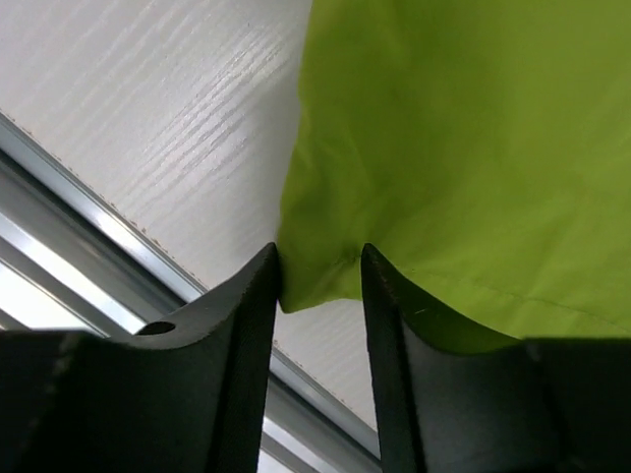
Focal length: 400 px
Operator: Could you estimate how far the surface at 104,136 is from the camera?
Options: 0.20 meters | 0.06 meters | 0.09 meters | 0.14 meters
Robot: 0.14 meters
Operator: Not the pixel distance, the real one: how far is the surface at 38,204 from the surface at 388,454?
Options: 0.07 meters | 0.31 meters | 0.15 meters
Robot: 0.15 meters
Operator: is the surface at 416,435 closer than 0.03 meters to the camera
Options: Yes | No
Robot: No
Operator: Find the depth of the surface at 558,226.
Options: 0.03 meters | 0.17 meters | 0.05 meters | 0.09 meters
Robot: 0.17 meters
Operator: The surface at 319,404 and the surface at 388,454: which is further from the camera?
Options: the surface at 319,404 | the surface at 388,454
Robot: the surface at 319,404
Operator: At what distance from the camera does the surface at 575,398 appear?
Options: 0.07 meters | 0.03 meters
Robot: 0.03 meters
